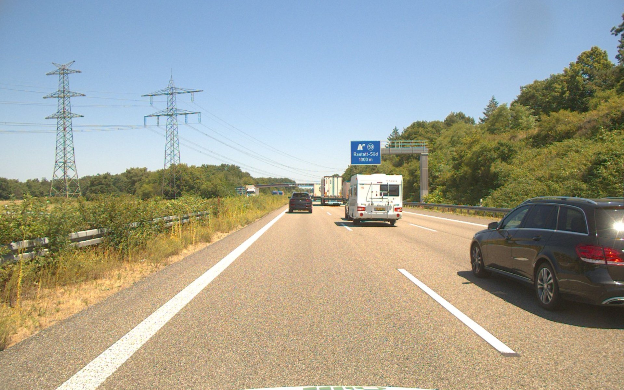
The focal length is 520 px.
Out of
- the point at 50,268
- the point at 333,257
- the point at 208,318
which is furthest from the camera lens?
the point at 333,257

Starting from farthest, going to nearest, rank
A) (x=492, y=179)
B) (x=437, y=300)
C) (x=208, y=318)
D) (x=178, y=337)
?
(x=492, y=179)
(x=437, y=300)
(x=208, y=318)
(x=178, y=337)

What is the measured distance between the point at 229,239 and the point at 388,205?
938 cm

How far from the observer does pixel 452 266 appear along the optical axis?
11410 millimetres

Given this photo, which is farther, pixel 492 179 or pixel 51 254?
pixel 492 179

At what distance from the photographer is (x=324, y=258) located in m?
12.5

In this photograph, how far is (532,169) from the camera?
4449cm

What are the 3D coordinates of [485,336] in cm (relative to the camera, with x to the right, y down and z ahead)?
(181, 149, 566)

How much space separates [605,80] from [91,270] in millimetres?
80504

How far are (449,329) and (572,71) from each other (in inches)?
3140

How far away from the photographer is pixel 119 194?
1194cm

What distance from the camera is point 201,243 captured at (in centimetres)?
1592

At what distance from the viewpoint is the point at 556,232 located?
7183 millimetres

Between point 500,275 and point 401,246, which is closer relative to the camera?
point 500,275

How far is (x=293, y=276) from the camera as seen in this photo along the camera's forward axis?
32.2 ft

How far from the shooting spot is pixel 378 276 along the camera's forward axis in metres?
9.90

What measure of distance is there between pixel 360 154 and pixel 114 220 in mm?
57431

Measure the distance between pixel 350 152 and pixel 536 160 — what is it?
27.0m

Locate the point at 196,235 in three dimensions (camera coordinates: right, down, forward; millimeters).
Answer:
(-3627, 1259, 15745)

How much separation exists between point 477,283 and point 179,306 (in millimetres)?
5057

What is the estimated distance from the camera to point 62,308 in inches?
266

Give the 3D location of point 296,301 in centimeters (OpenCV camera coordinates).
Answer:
(-28, 148, 740)

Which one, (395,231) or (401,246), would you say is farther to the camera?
(395,231)
